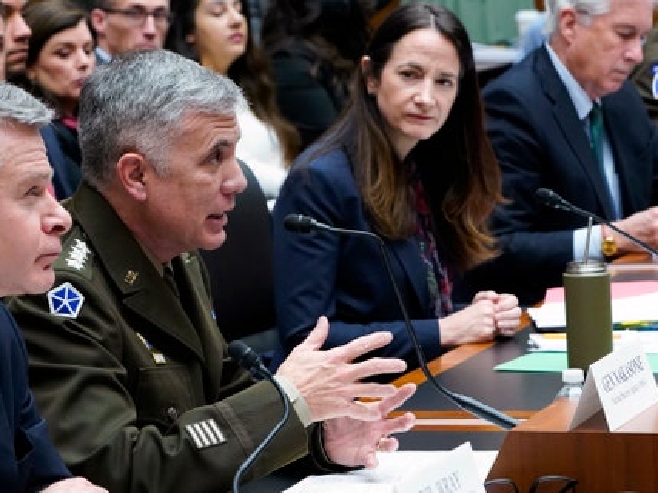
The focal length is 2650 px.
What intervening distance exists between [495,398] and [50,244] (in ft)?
4.16

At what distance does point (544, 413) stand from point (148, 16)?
16.8 ft

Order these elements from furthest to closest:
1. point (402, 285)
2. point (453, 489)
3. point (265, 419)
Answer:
1. point (402, 285)
2. point (265, 419)
3. point (453, 489)

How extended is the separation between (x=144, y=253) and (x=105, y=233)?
2.8 inches

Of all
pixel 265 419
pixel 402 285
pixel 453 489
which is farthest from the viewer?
pixel 402 285

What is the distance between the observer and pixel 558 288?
570 centimetres

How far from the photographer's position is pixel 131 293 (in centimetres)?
367

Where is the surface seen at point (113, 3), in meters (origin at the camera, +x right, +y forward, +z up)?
(-0.68, 8.30, 0.76)

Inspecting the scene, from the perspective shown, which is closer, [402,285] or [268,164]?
[402,285]

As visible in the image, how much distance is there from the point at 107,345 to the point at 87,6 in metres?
5.08

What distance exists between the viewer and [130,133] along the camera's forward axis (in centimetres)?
373

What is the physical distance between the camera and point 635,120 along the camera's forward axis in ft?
24.1

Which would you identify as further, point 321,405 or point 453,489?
point 321,405

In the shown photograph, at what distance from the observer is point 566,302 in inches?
169

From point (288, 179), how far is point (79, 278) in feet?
5.70

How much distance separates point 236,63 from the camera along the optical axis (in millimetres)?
9081

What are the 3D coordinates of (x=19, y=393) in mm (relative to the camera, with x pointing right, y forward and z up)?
(-373, 3189, -177)

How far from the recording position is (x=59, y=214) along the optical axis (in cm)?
308

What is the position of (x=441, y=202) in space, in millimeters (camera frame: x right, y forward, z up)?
(238, 5623, 93)

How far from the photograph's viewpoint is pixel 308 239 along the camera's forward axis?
507 cm

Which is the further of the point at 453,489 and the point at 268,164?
the point at 268,164

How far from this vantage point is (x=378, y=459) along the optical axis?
11.7 feet

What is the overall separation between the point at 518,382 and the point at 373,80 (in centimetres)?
133
